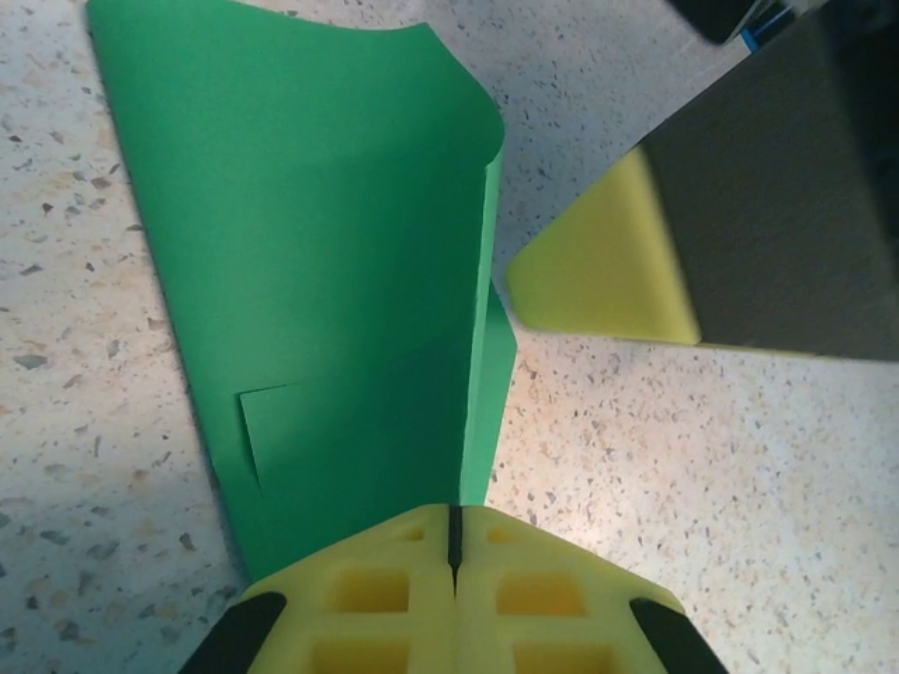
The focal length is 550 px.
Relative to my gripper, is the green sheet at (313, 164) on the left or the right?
left
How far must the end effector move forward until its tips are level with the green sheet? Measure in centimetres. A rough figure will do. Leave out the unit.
8
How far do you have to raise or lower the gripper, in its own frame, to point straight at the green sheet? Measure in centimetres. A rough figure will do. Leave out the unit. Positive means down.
-5
